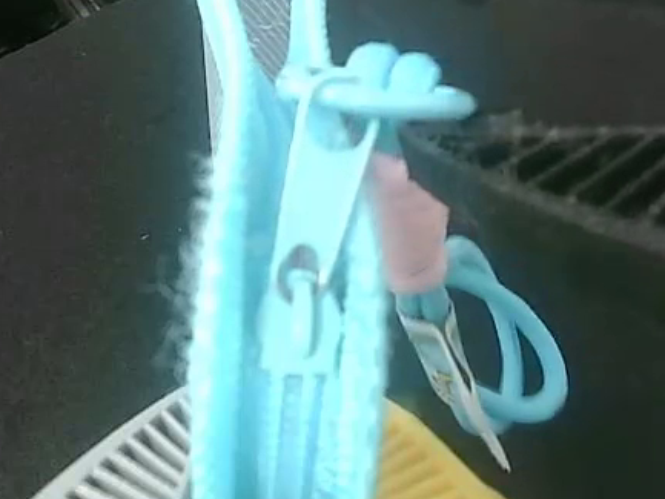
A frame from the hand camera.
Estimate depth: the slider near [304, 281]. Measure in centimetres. approx. 9.1 cm
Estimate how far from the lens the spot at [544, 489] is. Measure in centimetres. approx. 27.2 cm
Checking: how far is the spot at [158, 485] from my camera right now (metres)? approx. 0.095 m
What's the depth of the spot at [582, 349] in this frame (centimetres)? approx. 30.3 cm
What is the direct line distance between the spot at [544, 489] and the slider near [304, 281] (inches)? approx. 8.6 in
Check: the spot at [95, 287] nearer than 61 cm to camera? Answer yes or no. yes
